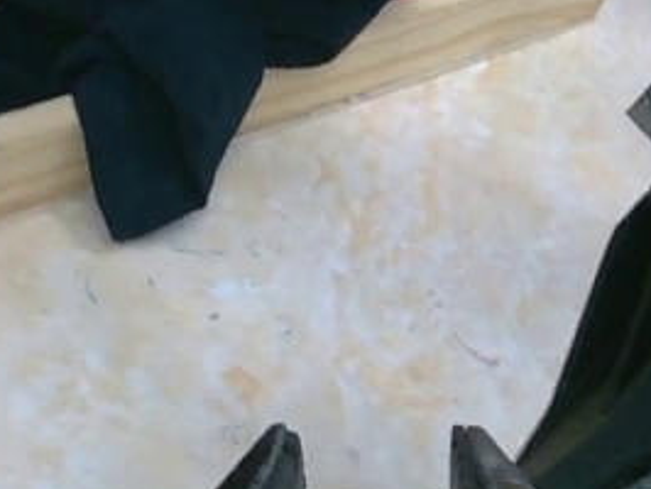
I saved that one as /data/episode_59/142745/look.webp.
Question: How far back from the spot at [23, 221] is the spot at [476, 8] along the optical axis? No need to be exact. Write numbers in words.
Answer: eighty-six millimetres

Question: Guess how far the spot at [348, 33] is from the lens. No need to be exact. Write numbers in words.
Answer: four hundred ninety-seven millimetres

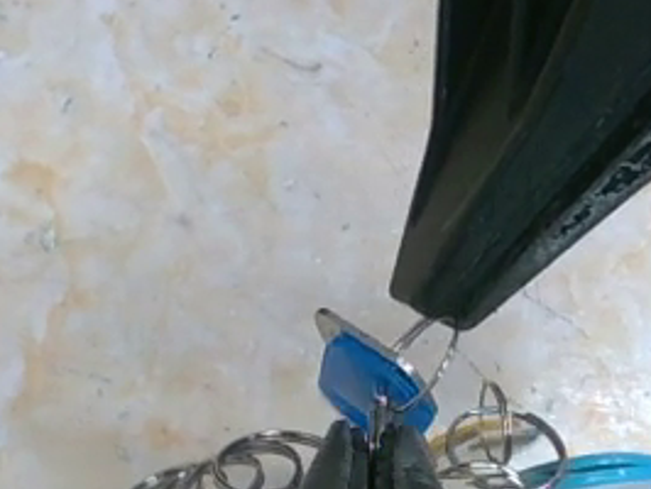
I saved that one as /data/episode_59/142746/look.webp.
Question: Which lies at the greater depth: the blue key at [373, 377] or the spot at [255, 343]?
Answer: the spot at [255, 343]

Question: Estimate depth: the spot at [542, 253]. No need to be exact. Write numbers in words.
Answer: one hundred thirty-seven millimetres

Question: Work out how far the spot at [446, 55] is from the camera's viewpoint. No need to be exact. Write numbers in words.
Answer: one hundred fifty-four millimetres

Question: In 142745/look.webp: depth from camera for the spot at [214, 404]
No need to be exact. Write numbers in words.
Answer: four hundred eighteen millimetres

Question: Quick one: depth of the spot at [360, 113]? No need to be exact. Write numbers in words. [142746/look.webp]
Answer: three hundred ninety-one millimetres

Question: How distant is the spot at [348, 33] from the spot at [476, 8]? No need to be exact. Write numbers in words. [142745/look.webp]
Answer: ninety-seven millimetres

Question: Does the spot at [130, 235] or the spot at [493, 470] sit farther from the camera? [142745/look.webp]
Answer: the spot at [130, 235]

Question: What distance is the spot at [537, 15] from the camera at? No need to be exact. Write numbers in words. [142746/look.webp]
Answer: one hundred thirty-one millimetres

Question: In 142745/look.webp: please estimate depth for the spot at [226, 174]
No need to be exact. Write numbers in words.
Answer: five hundred five millimetres

